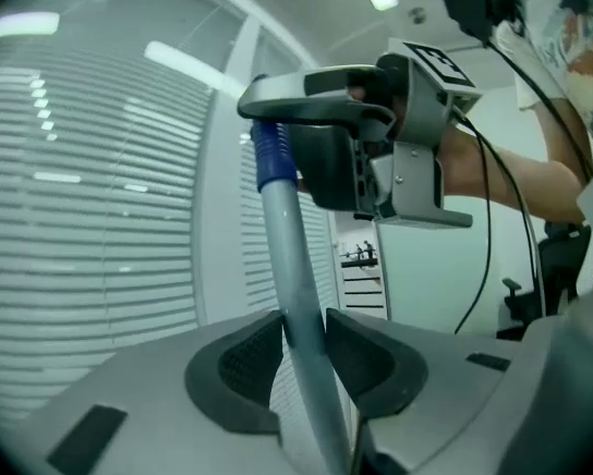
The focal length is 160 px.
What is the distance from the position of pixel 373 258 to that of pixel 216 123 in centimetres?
206.4

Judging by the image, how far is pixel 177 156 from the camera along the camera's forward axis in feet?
0.88

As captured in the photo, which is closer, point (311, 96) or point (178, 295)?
point (311, 96)

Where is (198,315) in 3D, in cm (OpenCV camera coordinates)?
(-18.1, 14.6, 26.7)

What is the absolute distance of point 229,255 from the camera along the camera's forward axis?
0.32 m

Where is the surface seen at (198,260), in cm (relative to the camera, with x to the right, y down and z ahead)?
(-18.4, 4.5, 28.5)

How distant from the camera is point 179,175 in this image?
0.893 feet

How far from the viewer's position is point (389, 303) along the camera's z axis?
51.96 inches

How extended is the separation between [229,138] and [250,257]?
0.973 feet

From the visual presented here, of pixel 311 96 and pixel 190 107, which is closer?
pixel 311 96

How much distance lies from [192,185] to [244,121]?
0.830 ft

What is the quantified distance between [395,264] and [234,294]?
1.40 m

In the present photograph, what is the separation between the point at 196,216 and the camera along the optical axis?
293 millimetres

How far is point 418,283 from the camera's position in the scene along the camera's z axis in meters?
1.17

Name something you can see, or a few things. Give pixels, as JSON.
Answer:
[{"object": "grey pole", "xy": [295, 267]}]

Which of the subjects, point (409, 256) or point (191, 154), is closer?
point (191, 154)

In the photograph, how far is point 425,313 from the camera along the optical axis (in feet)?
3.63

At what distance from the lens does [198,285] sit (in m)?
0.28
